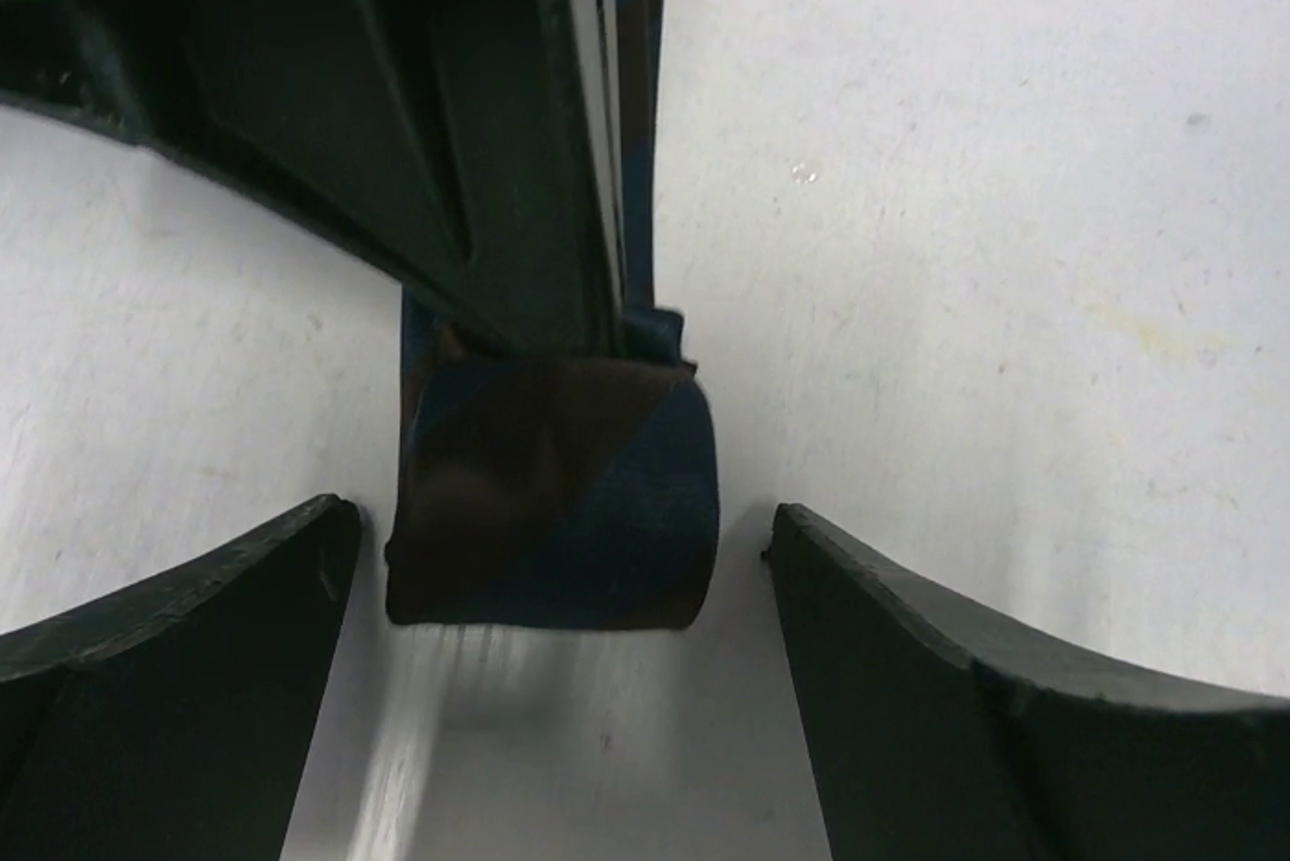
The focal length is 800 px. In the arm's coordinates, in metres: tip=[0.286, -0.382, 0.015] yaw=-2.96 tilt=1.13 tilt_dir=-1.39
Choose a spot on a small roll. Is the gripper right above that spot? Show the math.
Small roll: at (557, 509)
Spot straight below the gripper: (559, 519)
Offset right in the image ≈ 0.000 m
Offset up in the image ≈ -0.003 m
Image right, in the arm's axes = (cos(yaw), sin(yaw)) = (cos(-2.96), sin(-2.96)) = (-0.984, -0.181)
Image up, in the arm's axes = (-sin(yaw), cos(yaw)) = (0.181, -0.984)
Move = offset right × image right + offset up × image up = 0.000 × (-0.984, -0.181) + (-0.003) × (0.181, -0.984) = (-0.001, 0.003) m
New position = tip + move = (0.286, -0.382) + (-0.001, 0.003) = (0.285, -0.379) m
Length of the move = √((-0.001)² + 0.003²) = 0.003 m
Lined up (within 0.02 m)? 0.003 < 0.02, so yes
